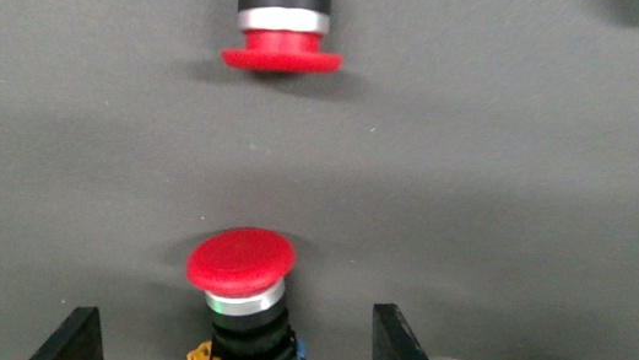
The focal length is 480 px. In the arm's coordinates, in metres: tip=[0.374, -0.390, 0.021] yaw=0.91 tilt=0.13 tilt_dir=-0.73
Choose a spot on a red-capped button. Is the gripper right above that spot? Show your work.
Red-capped button: at (244, 262)
Going straight down, the gripper lands at: (239, 333)
Gap right in the picture ≈ 0.002 m
Gap up in the picture ≈ 0.025 m
Picture right, in the arm's axes = (cos(yaw), sin(yaw)) = (cos(0.91), sin(0.91)) = (0.614, 0.790)
Picture up, in the arm's axes = (-sin(yaw), cos(yaw)) = (-0.790, 0.614)
Move = gap right × picture right + gap up × picture up = 0.002 × (0.614, 0.790) + 0.025 × (-0.790, 0.614) = (-0.019, 0.017) m
Goal = tip + move = (0.374, -0.390) + (-0.019, 0.017) = (0.355, -0.373) m
Distance to move = √((-0.019)² + 0.017²) = 0.025 m
Lined up (within 0.02 m)? 0.025 ≥ 0.02, so no
